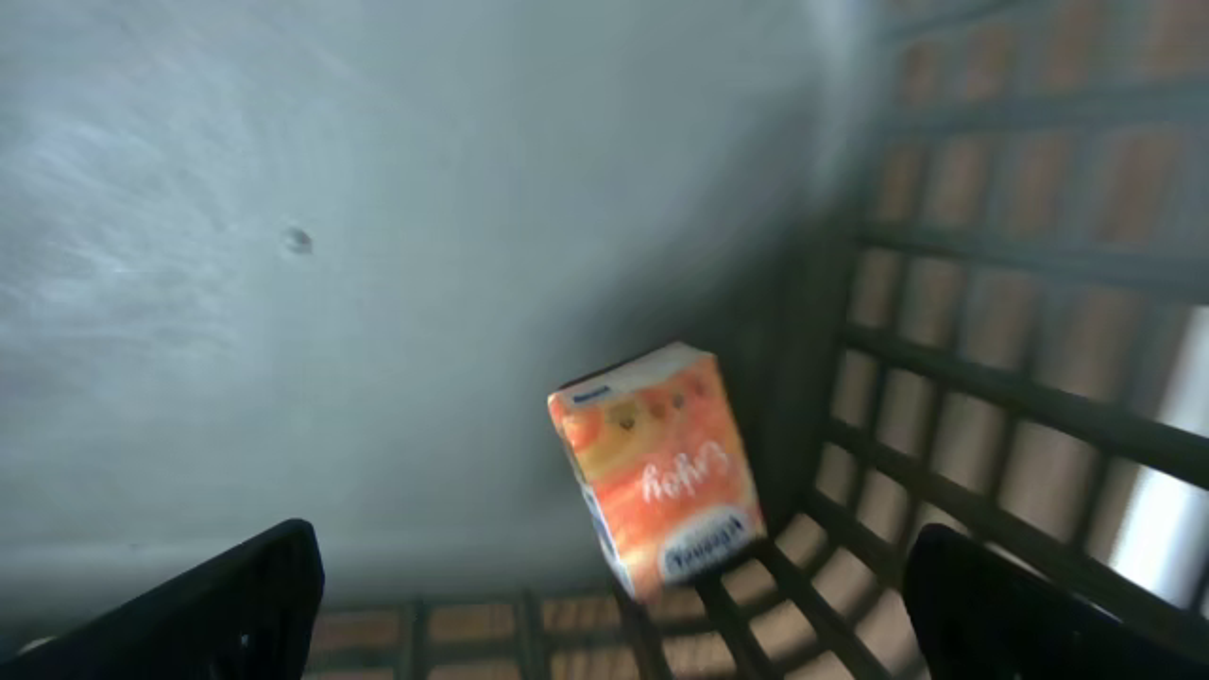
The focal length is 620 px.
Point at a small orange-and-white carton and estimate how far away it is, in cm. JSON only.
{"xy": [658, 469], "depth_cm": 18.5}
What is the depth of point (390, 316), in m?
0.18
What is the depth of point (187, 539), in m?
0.19
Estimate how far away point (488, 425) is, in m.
0.20
